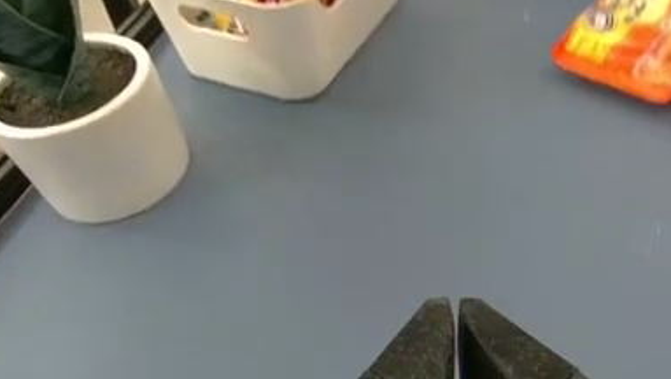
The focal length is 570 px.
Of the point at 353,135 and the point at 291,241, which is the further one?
the point at 353,135

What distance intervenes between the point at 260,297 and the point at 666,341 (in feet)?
0.695

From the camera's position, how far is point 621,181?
330 millimetres

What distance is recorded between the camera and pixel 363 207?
0.347 metres

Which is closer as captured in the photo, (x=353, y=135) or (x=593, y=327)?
(x=593, y=327)

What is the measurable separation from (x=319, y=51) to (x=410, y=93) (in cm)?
7.1

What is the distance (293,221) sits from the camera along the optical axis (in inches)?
13.71

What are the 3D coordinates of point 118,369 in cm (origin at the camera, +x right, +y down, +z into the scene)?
(-11.0, 9.2, 29.8)

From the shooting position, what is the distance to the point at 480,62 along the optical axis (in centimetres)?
42.7

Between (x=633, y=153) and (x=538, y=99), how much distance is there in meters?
0.077

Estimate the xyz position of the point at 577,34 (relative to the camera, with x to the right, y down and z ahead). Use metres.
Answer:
(0.170, -0.109, 0.388)

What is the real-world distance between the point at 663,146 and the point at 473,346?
32.6 cm

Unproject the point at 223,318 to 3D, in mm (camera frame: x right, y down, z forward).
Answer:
(-59, 70, 310)

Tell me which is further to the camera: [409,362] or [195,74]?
[195,74]

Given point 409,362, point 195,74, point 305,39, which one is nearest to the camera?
point 409,362

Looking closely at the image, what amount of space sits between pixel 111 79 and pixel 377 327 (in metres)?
0.212

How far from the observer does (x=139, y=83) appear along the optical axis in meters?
0.340

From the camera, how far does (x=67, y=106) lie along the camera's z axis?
0.339m

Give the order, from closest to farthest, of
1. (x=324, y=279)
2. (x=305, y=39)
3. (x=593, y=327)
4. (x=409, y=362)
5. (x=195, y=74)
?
(x=409, y=362) < (x=593, y=327) < (x=324, y=279) < (x=305, y=39) < (x=195, y=74)

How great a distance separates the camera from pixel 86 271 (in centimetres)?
34.6

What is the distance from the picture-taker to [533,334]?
0.897ft

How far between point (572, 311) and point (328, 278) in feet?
0.433

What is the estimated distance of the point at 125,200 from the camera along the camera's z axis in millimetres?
364
